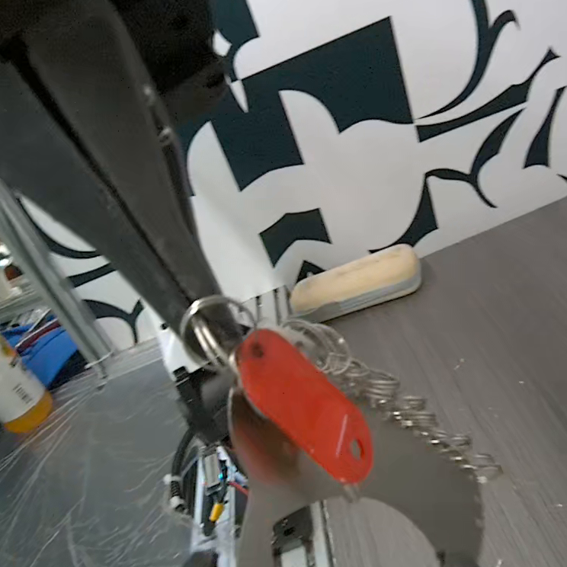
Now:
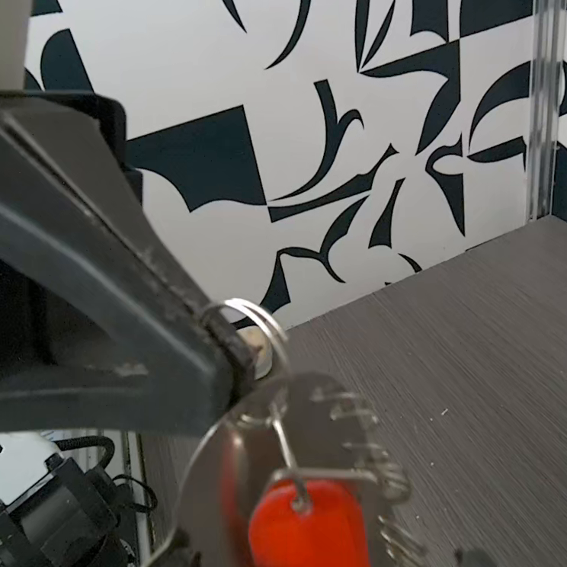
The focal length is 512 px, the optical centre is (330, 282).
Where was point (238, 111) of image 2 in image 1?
[386, 23]
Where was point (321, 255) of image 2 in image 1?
[470, 177]
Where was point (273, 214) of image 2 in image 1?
[420, 133]
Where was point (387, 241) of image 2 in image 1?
[544, 160]
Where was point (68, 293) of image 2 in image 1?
moved
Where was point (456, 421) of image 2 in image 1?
out of view
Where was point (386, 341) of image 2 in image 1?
[544, 256]
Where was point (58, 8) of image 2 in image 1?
out of view
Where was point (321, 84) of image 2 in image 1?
out of view
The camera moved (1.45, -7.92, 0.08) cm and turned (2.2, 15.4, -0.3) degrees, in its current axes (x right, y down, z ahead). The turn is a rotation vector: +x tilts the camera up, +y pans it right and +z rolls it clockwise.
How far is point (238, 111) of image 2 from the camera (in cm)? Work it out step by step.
Match in image 1: (386, 23)
Lens distortion: small, but non-square pixels can throw off triangulation
Depth by eye ≈ 66.6 cm
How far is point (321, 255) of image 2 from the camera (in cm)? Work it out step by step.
Match in image 1: (470, 177)
Lens distortion: small, but non-square pixels can throw off triangulation
Depth by eye ≈ 81.1 cm
